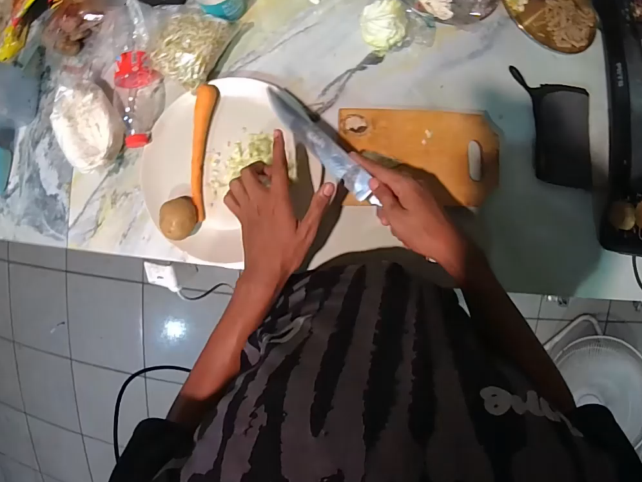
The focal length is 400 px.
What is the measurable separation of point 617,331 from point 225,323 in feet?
5.790

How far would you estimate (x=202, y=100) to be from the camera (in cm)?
50.7

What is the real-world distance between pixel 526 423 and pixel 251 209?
1.173ft

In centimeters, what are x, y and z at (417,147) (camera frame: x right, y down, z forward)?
(13.0, -12.8, 52.2)

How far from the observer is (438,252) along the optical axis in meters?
0.394

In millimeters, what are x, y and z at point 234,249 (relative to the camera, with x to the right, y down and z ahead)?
(-121, 11, 543)

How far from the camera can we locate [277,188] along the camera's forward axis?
1.457 ft

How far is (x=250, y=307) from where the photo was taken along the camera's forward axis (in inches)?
17.36

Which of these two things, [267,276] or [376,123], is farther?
[376,123]

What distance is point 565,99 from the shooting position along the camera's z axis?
0.514 m

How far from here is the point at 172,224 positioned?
0.495m

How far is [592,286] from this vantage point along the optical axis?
529mm

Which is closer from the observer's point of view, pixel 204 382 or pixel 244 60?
pixel 204 382

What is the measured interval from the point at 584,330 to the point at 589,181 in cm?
125.9

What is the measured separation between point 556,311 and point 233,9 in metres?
1.601

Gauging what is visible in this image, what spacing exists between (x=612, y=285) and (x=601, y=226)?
101mm

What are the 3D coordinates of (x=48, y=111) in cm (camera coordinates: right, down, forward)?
(-47.3, -22.4, 53.9)

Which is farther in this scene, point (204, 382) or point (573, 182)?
point (573, 182)

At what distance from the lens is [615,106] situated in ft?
1.620

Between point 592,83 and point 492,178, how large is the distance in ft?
0.919

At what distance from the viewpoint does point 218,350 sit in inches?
17.23
